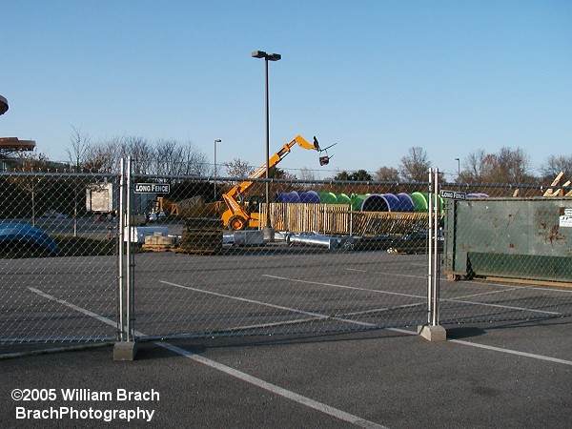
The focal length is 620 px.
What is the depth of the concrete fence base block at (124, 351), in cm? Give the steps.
Opposite edges: (112, 350), (136, 350)
Real size ≈ 25.6 cm
Size in the image = 136 - 112 = 24 px
Depth = focal length * real size / size in the image = 620 * 25.6 / 24 = 661.3 cm
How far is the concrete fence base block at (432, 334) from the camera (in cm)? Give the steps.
Opposite edges: (418, 333), (446, 333)
Real size ≈ 36.0 cm
Size in the image = 446 - 418 = 28 px
Depth = focal length * real size / size in the image = 620 * 36.0 / 28 = 797.1 cm
